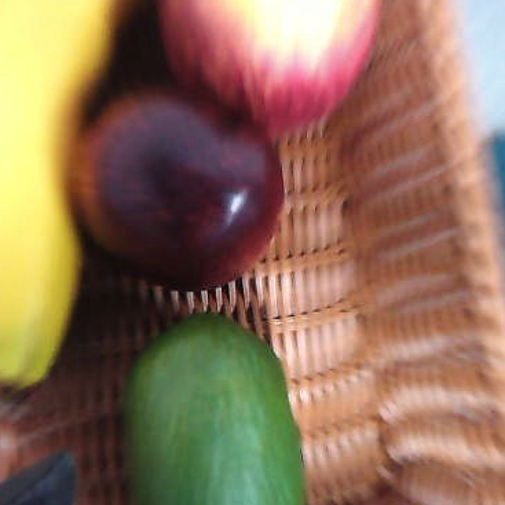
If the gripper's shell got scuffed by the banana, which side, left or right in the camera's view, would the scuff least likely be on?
right
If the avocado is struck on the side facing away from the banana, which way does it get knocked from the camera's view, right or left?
left
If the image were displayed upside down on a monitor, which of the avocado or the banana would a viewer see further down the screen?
the banana
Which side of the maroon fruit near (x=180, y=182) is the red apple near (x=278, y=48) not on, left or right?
left
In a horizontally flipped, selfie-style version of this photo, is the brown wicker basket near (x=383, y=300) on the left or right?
left
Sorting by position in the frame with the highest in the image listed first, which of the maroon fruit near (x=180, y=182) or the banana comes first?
the banana
